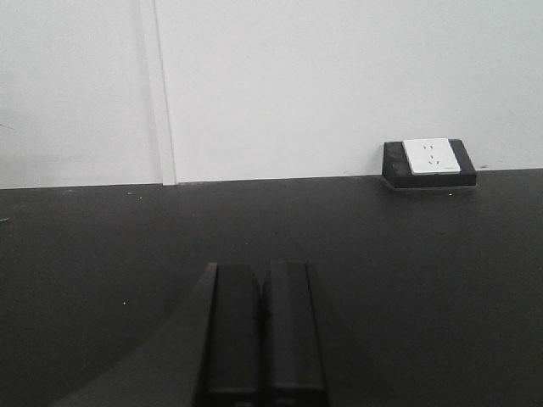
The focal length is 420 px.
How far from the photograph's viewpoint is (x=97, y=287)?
0.476m

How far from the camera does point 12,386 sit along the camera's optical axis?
33.7 centimetres

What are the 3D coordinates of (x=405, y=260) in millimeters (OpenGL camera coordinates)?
(171, -91, -506)

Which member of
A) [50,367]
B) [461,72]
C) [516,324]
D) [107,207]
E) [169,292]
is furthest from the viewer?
[461,72]

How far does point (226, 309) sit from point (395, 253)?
1.528 ft

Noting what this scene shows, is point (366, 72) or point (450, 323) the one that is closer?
point (450, 323)

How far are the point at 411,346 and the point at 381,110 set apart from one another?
1.698ft

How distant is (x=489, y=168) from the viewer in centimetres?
82.8

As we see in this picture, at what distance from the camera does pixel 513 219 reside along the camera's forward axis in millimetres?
609

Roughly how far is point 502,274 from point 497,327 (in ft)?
0.344

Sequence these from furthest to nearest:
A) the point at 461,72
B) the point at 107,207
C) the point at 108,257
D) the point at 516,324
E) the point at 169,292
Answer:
the point at 461,72 → the point at 107,207 → the point at 108,257 → the point at 169,292 → the point at 516,324

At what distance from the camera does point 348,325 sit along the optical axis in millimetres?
396

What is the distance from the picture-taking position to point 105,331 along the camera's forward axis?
0.399 meters

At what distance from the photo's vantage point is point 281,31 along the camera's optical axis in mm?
747

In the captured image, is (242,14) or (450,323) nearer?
(450,323)

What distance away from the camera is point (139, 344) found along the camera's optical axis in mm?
379

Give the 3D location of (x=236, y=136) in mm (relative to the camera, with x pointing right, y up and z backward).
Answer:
(-51, 95, -806)

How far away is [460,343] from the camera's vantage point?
0.366 meters

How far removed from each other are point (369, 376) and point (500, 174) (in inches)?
33.07

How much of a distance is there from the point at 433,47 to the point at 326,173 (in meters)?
0.296

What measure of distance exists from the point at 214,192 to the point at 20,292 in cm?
36.1

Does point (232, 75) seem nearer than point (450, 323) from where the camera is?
No

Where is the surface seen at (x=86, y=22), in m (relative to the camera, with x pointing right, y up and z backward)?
(-0.308, 0.285, -0.739)
